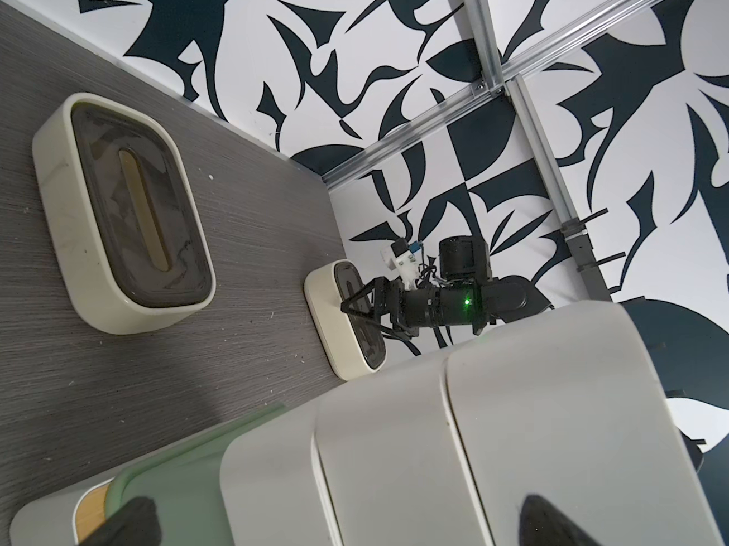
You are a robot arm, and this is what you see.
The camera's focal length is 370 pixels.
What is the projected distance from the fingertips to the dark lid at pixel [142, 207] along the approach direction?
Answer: 11.4 inches
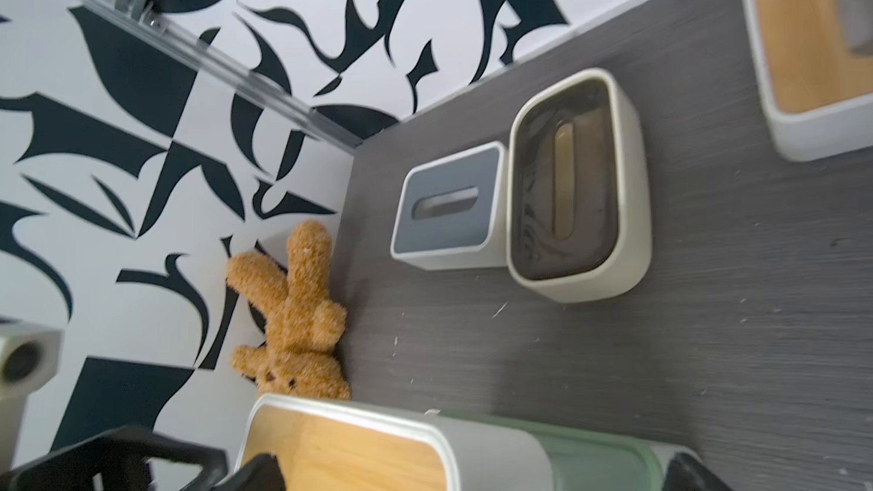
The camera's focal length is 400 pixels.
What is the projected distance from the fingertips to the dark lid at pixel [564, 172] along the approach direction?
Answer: 11.8 inches
